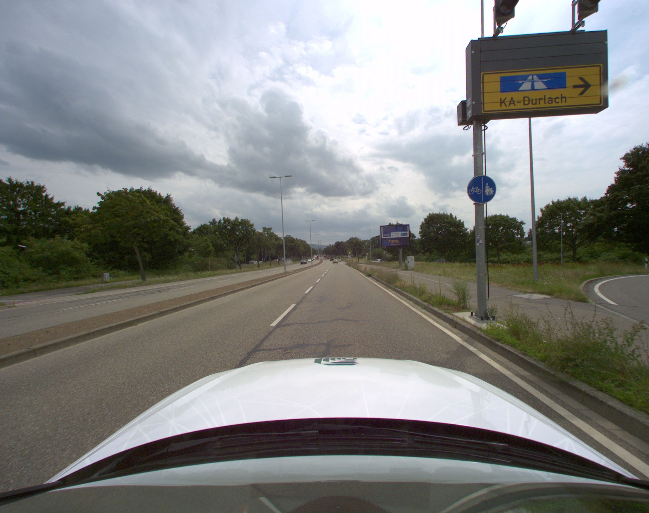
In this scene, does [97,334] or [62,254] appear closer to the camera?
[97,334]

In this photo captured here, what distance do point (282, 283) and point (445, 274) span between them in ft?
34.6

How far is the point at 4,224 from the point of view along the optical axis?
4025 centimetres

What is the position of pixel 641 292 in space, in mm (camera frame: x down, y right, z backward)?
(1505, 13377, -10656)

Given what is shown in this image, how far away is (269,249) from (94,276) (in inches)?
1842

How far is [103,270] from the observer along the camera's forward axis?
3023cm

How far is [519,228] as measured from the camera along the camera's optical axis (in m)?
50.3

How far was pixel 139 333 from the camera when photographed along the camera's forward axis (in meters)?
5.73

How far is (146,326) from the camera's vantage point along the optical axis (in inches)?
252

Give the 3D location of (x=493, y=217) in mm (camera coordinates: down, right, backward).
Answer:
(-7836, 34595, -52796)

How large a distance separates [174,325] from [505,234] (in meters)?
58.1

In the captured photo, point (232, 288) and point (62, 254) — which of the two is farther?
point (62, 254)

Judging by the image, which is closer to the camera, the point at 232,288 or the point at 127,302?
the point at 127,302

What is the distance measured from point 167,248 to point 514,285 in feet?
128

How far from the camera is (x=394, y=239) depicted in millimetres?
33450

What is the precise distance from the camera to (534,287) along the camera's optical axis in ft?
33.8

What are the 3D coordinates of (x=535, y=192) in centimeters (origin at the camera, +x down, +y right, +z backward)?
(-295, 983, -1198)

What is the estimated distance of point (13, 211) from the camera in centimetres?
4347

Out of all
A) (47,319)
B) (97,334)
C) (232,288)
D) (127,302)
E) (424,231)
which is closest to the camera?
(97,334)

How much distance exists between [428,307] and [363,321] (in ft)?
7.91

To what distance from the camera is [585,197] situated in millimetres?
44907

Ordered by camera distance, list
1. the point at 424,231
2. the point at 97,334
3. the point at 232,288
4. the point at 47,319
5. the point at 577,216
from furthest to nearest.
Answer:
the point at 424,231 → the point at 577,216 → the point at 232,288 → the point at 47,319 → the point at 97,334

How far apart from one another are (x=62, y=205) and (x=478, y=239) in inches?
3198
